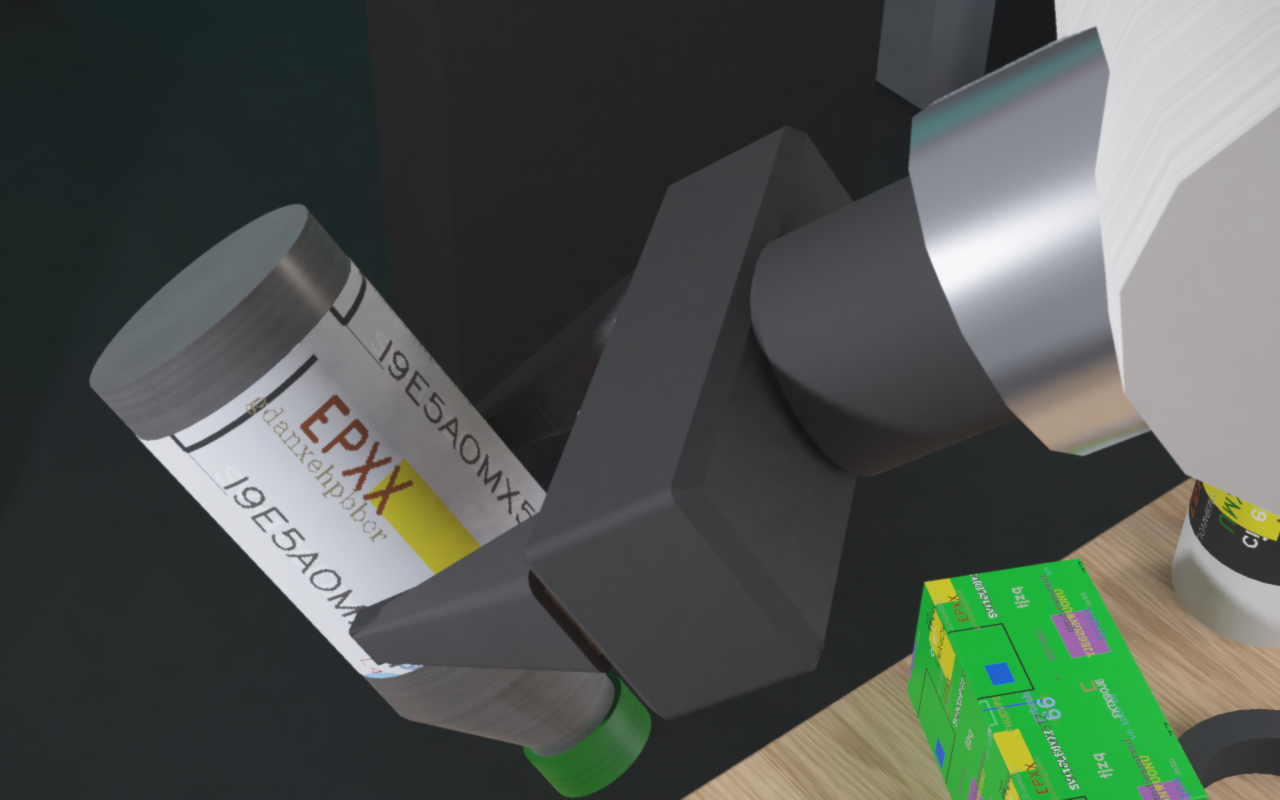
the bottle @ column 349, row 473 or the point at column 1046, row 600 nearer camera	the bottle @ column 349, row 473
estimated depth of the point at column 1085, row 782	71.6 centimetres
the point at column 796, row 258 distance from lens	37.6 centimetres
